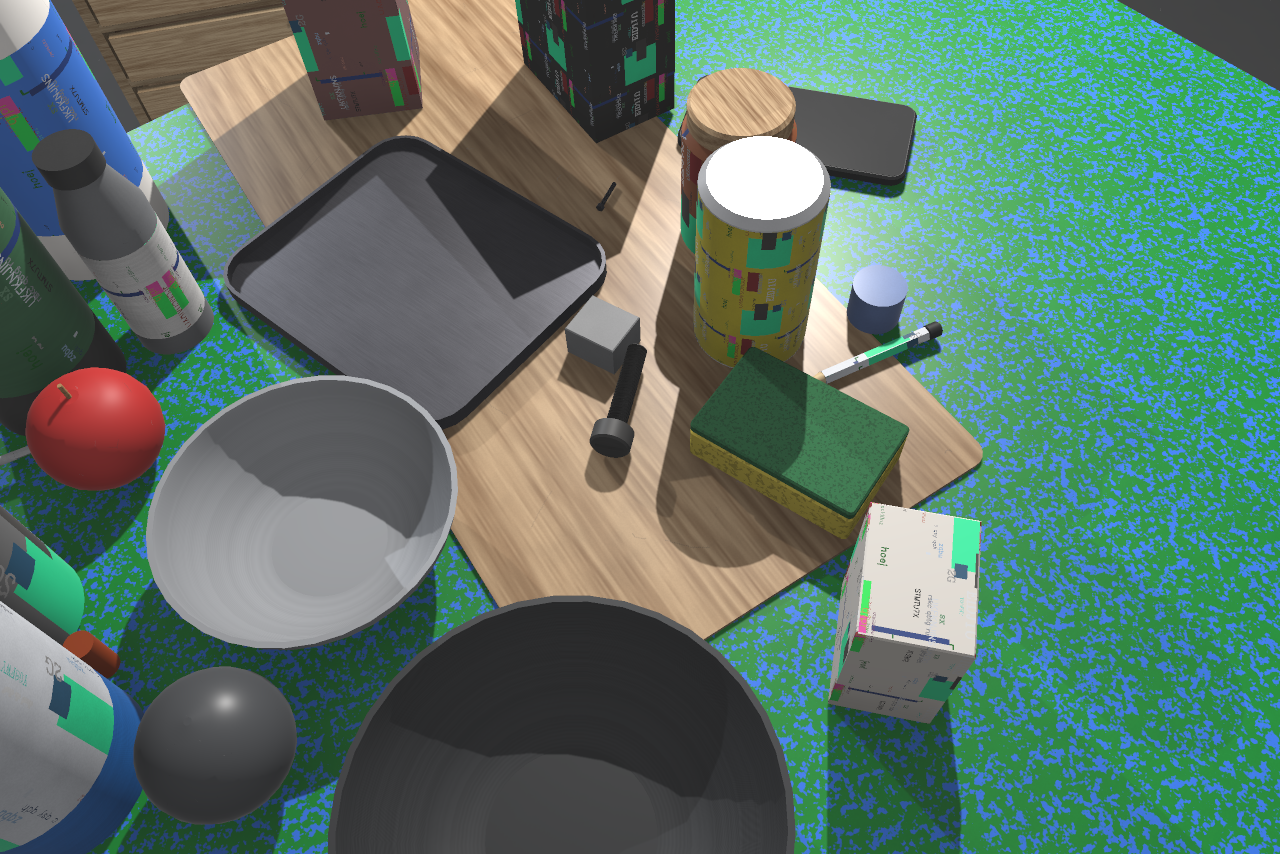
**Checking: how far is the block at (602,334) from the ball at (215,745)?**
Around 28.7 cm

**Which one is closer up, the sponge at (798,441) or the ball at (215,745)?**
The ball

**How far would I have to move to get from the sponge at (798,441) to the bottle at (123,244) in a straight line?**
Around 36.9 cm

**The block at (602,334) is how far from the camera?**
Around 58.3 cm

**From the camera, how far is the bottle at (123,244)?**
Around 54.1 cm

